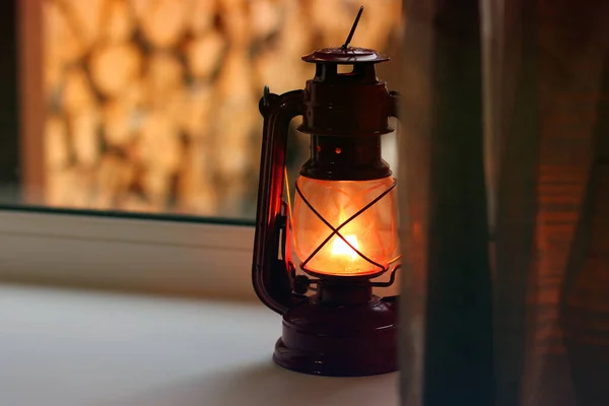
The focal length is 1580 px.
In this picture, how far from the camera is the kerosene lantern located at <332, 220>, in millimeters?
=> Around 1074 mm.
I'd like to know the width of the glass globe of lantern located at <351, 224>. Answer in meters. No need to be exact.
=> Looks like 0.07 m.
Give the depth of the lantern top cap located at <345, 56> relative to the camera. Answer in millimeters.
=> It's about 1038 mm away.
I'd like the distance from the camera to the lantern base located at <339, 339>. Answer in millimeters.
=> 1055 mm from the camera.
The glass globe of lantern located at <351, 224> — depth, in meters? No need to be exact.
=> 1.07 m or so.
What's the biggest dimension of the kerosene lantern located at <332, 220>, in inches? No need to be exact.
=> Probably 10 in.
